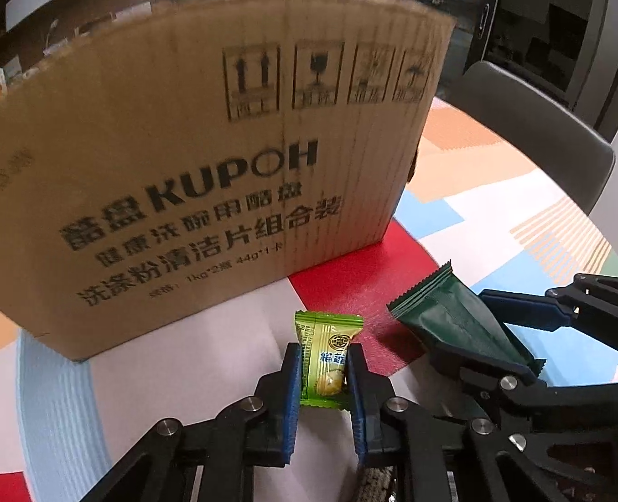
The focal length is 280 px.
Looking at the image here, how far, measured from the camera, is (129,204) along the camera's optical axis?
82mm

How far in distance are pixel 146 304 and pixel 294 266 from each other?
8.7cm

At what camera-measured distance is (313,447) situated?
10.9 centimetres

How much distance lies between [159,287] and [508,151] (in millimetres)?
451

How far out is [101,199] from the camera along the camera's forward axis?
7.4cm

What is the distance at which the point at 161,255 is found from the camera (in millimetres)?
107

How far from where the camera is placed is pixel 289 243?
14.5cm

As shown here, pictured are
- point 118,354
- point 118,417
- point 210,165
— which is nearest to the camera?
point 210,165

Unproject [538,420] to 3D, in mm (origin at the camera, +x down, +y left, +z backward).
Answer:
(56, -80, -59)

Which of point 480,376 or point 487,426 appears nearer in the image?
point 487,426

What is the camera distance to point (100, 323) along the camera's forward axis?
11.4cm

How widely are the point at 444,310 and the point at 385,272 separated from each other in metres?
0.05

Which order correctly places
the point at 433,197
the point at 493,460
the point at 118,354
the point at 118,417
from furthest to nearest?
1. the point at 433,197
2. the point at 118,354
3. the point at 118,417
4. the point at 493,460

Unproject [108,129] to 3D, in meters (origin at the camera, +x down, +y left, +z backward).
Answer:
(-0.037, 0.058, -0.060)

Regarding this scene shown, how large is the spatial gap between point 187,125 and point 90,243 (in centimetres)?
5.7

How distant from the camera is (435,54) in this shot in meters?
0.09

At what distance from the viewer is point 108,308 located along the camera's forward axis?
0.11 m

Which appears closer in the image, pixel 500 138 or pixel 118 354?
pixel 118 354

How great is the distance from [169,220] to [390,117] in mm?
97

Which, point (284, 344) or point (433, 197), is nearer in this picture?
point (284, 344)

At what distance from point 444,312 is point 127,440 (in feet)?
0.62

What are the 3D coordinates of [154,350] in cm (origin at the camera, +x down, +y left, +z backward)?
(5.5, 9.1, -13.8)

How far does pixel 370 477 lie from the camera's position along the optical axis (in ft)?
0.29
